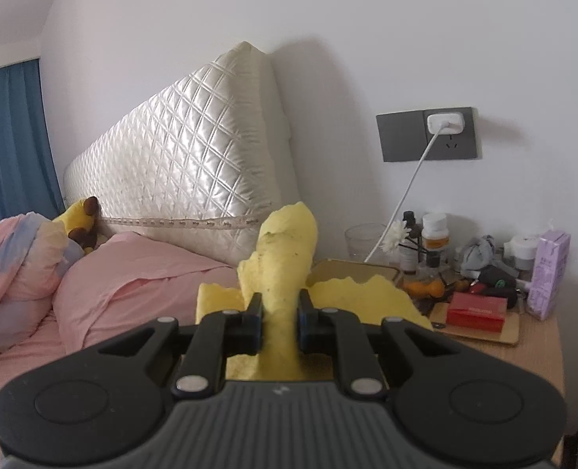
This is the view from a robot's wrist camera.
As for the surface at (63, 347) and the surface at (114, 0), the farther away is the surface at (114, 0).
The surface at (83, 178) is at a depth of 1.138 meters.
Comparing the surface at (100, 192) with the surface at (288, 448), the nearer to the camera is the surface at (288, 448).
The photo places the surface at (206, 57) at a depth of 0.620 meters.
